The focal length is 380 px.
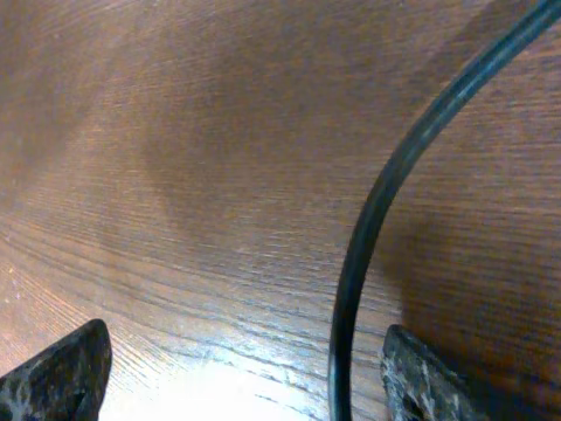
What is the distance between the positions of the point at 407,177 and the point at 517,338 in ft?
0.151

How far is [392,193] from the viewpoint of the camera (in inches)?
4.14

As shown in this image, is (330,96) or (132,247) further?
(132,247)

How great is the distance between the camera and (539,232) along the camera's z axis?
0.089m

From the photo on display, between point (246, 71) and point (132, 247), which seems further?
point (132, 247)

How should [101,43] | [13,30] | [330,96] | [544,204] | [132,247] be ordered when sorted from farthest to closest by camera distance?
1. [13,30]
2. [101,43]
3. [132,247]
4. [330,96]
5. [544,204]

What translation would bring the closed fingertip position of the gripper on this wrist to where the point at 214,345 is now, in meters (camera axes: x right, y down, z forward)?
(-0.017, 0.017, 0.047)

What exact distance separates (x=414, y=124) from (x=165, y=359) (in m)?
0.132

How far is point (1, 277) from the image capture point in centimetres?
28.6

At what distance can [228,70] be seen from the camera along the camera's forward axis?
158 millimetres

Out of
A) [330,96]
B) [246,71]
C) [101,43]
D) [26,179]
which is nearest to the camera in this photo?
[330,96]

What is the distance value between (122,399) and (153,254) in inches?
2.76

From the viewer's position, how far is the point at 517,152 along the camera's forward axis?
0.094 m

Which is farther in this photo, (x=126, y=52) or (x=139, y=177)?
(x=126, y=52)

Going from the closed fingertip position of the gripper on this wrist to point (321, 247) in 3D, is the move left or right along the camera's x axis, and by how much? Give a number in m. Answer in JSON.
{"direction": "right", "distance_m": 0.021}

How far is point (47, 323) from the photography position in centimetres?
22.8

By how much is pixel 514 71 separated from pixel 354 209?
52 mm

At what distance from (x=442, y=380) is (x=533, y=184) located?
51mm

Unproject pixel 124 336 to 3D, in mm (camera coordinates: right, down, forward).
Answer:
(-75, 61, 177)

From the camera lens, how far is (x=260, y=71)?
147mm

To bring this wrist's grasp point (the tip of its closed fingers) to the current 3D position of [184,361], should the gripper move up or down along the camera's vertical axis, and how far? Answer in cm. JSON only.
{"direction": "down", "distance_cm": 2.7}

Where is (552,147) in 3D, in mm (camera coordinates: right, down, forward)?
(61, -14, 90)

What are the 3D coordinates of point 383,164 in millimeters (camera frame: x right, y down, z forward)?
(30, -13, 113)

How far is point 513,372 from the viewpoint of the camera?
0.290ft

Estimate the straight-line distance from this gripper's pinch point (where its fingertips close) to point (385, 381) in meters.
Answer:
0.035

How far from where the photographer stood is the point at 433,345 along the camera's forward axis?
99mm

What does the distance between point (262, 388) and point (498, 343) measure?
7.3 centimetres
